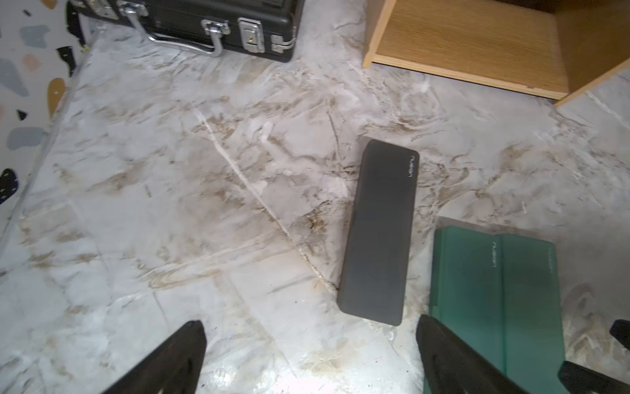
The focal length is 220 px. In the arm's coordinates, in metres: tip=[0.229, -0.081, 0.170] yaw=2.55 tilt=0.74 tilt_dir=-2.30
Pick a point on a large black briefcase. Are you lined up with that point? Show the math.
Large black briefcase: pixel (202, 26)
Going straight down, the gripper lands at: (294, 291)
Error right in the image ≈ -0.123 m
Error up in the image ≈ 0.303 m
Image right, in the arm's axes = (cos(yaw), sin(yaw)) = (cos(2.55), sin(2.55)) = (-0.830, 0.558)
Image up, in the arm's axes = (-sin(yaw), cos(yaw)) = (-0.558, -0.830)
Move = error right × image right + error up × image up = -0.123 × (-0.830, 0.558) + 0.303 × (-0.558, -0.830) = (-0.067, -0.320) m
Target = tip + move = (0.229, -0.081) + (-0.067, -0.320) = (0.162, -0.401) m
Length of the move = √((-0.067)² + (-0.320)²) = 0.327 m
Lined up (within 0.02 m)? 0.327 ≥ 0.02, so no
